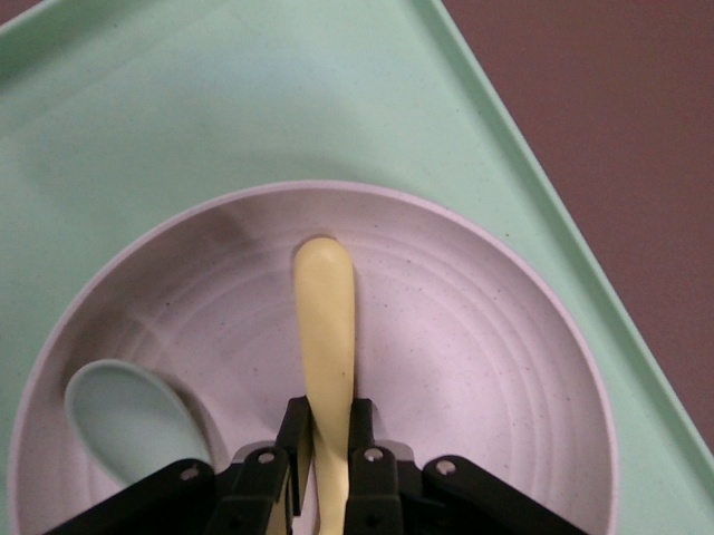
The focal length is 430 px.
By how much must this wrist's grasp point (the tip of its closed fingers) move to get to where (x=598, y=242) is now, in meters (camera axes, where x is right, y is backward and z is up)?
(0.106, -0.008, 0.071)

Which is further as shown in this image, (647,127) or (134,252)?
(647,127)

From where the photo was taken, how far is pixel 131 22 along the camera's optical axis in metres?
0.16

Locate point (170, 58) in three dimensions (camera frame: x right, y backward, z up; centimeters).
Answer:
(-7.1, -16.0, 7.9)

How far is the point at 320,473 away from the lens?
157 mm

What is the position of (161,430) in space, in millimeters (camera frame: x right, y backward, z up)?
(-69, -150, -56)

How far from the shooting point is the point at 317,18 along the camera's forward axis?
16.3 cm

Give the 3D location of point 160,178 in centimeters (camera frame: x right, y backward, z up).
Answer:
(-7.4, -15.9, 3.3)

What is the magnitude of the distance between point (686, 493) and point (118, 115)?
0.26 meters

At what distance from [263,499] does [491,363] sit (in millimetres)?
97

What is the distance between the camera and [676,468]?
170 millimetres

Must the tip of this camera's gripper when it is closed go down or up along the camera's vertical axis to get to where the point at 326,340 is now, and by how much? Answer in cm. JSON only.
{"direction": "up", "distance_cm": 3.5}

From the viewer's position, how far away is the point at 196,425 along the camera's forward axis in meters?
0.15

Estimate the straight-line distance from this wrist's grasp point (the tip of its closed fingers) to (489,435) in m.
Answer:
0.06

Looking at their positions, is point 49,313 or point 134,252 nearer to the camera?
point 134,252

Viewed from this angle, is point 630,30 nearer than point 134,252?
No

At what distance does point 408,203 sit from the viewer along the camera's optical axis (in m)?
0.14

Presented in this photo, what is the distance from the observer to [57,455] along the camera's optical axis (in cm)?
14.1

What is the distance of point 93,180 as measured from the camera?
0.518 feet

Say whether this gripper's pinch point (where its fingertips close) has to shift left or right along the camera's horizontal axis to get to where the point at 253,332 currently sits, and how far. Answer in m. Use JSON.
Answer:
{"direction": "left", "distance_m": 0.027}

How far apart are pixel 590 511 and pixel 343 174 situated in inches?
5.81

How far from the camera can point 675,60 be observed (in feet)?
0.57

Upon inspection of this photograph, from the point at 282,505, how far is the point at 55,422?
86 mm

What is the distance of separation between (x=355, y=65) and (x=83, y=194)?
0.368 ft

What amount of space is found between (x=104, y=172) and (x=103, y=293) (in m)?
0.05
